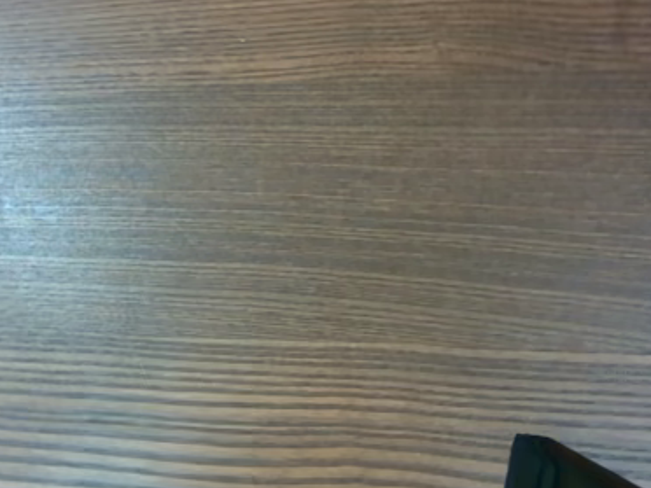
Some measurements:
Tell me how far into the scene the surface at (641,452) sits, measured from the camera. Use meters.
Approx. 0.249 meters
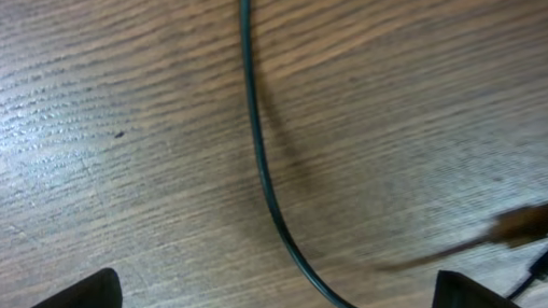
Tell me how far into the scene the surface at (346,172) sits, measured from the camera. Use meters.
Approx. 0.131 meters
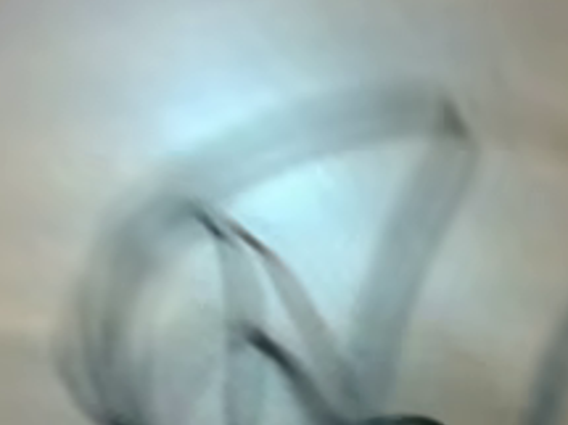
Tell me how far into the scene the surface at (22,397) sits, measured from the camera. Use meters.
Approx. 0.395 meters
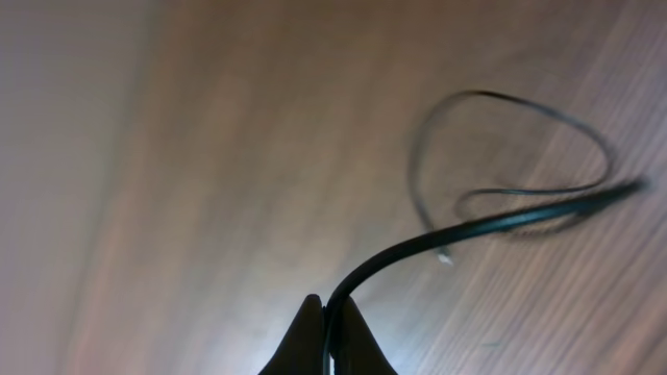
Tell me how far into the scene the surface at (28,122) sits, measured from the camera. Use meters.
Approx. 0.417 meters
